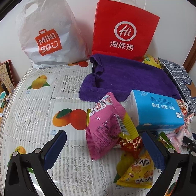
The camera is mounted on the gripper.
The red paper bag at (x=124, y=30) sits 265 millimeters from the camera.
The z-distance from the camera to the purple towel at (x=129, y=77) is 325 millimeters.
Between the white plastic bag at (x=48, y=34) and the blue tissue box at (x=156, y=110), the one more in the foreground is the blue tissue box.
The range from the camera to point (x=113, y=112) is 148 millimeters.
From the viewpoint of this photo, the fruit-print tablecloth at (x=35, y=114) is 193 millimeters away.
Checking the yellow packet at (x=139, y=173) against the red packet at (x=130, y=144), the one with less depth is the yellow packet.
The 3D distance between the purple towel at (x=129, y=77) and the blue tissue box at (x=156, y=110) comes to 190 millimeters.
